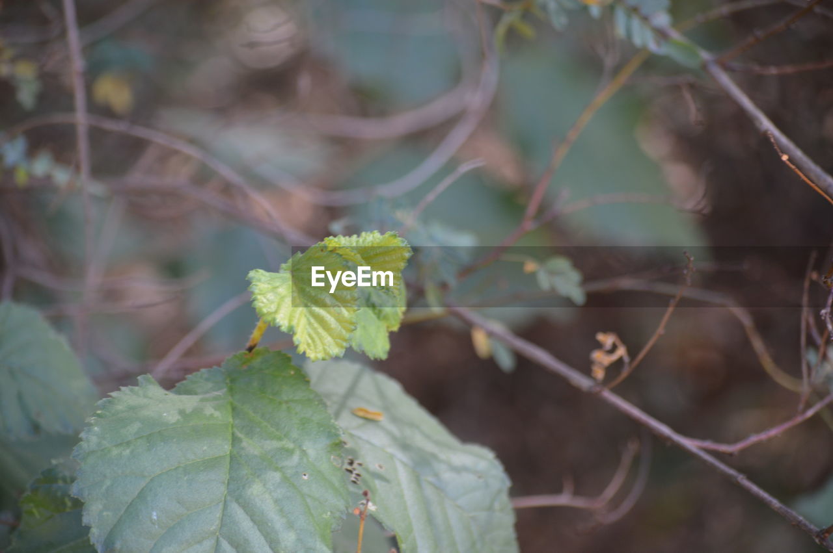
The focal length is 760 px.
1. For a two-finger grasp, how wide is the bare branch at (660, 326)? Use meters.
0.002 m
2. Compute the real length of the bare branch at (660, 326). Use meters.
0.045 m
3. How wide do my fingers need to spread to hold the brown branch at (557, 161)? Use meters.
0.004 m
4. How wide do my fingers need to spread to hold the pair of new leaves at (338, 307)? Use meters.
0.035 m
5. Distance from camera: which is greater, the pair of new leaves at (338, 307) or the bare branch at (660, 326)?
The bare branch
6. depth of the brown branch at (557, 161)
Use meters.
0.270 m
